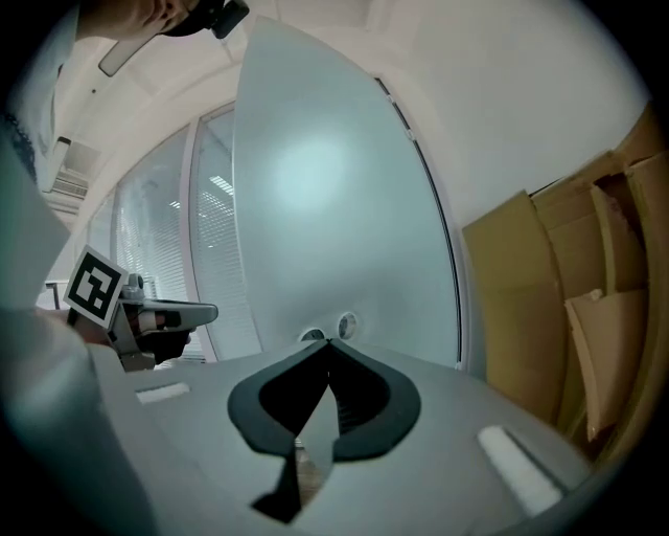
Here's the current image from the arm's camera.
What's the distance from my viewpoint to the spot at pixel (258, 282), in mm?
641 millimetres.
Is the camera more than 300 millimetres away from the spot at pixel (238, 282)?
Yes.
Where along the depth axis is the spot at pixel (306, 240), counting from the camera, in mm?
657 millimetres.
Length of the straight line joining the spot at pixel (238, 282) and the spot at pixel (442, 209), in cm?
99.5 centimetres.
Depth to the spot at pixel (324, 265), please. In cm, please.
65.6 centimetres.
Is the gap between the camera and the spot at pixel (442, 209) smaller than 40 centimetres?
No.
